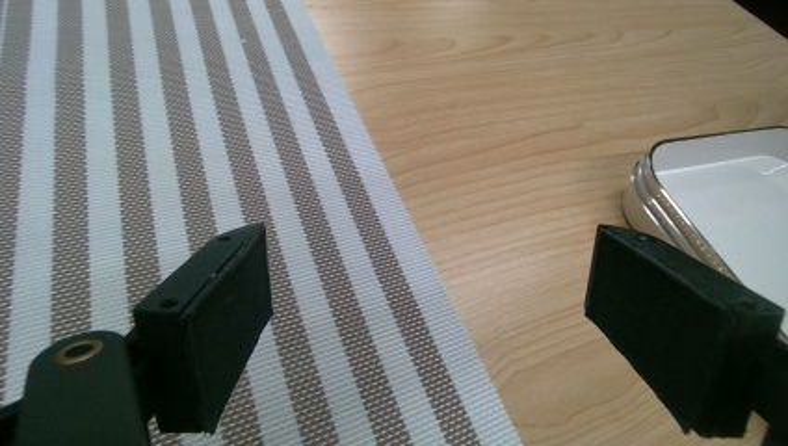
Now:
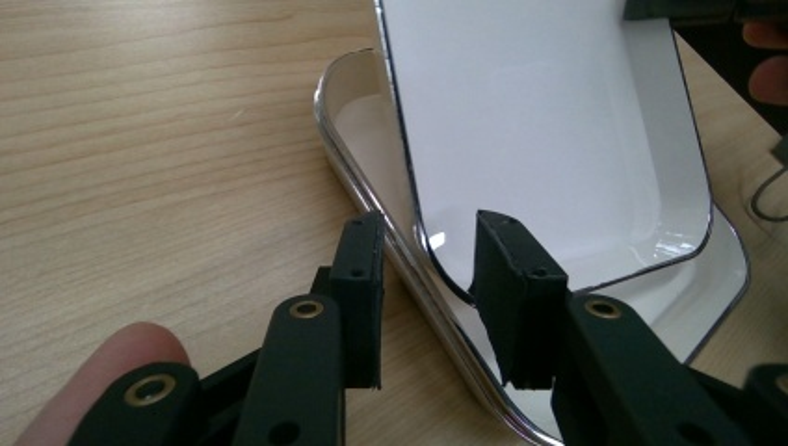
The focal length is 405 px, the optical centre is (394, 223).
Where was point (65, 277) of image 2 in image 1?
[514, 298]
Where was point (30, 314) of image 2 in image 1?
[505, 317]
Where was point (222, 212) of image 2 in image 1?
[581, 265]
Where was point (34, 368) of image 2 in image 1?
[516, 349]
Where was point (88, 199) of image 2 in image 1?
[510, 250]
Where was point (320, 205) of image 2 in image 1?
hidden
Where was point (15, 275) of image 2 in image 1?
[491, 293]
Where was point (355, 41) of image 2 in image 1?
[626, 142]
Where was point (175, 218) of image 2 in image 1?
[557, 266]
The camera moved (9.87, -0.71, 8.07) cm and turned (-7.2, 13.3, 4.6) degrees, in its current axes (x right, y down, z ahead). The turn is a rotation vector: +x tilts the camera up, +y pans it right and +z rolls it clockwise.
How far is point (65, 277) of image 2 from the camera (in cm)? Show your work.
In image 1: (514, 298)
Lens distortion: small
With the camera's turn undone = (514, 298) rotated by (7.2, -13.3, -4.6) degrees = (419, 239)
Disparity in x = 419 - 65 = 354 px
Pixels from centre = 419 - 394 = 25 px
Depth = (focal length * move right - pixels from centre * move ahead) / disparity = (405 * 9.87 - 25 * 8.07) / 354 = (3997.35 - 201.75) / 354 = 3795.6 / 354 = 10.7 cm
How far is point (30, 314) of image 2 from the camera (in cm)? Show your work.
In image 1: (505, 317)
Lens distortion: small
With the camera's turn undone = (505, 317) rotated by (7.2, -13.3, -4.6) degrees = (412, 257)
Disparity in x = 412 - 30 = 382 px
Pixels from centre = 412 - 394 = 18 px
Depth = (focal length * move right - pixels from centre * move ahead) / disparity = (405 * 9.87 - 18 * 8.07) / 382 = (3997.35 - 145.26) / 382 = 3852.09 / 382 = 10.1 cm
